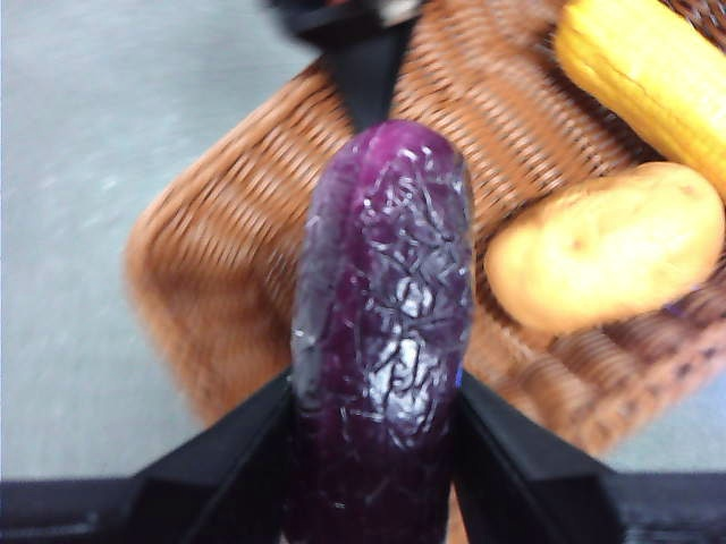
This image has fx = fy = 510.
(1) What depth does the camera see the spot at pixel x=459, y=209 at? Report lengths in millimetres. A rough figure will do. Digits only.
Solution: 95
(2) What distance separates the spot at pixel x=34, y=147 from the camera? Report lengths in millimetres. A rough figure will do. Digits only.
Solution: 554
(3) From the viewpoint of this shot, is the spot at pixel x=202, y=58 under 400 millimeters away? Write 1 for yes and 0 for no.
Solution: 0
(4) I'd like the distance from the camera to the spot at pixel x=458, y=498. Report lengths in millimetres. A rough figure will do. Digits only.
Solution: 71
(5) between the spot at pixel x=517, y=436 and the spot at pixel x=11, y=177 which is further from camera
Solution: spot at pixel x=11, y=177
